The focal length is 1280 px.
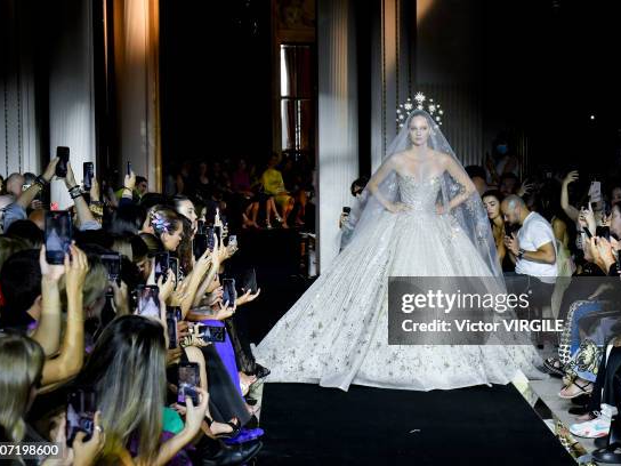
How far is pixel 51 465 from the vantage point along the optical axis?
3.12 m

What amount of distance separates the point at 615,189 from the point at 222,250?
464 cm

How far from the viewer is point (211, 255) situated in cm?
591

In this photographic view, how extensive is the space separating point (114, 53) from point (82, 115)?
334cm

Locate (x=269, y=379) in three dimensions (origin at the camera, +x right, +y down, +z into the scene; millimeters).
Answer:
(-235, 851, 7452)

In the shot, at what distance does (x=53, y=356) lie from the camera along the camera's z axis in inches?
151

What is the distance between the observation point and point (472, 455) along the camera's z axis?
5660mm

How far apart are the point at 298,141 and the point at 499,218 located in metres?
14.0

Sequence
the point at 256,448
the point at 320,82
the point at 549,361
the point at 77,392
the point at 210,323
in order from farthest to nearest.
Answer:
the point at 320,82 > the point at 549,361 > the point at 210,323 > the point at 256,448 > the point at 77,392

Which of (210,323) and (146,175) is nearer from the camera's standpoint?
(210,323)

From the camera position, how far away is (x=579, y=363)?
663 centimetres

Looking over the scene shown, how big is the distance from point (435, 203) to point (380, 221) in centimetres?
37

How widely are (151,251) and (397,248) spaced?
2.35m

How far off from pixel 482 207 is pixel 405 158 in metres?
0.57

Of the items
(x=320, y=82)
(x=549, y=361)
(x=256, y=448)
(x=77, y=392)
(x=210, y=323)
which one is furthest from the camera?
(x=320, y=82)

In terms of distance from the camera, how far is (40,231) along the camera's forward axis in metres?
5.53

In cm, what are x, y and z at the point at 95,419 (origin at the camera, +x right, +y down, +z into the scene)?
(-52, 45, 310)

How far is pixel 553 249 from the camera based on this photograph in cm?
822

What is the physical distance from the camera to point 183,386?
3.82 metres

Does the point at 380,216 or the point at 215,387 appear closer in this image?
the point at 215,387

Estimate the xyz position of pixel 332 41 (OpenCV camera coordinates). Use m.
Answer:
(0.22, -1.88, 12.65)

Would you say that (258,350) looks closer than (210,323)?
No

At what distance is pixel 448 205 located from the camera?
8014 millimetres
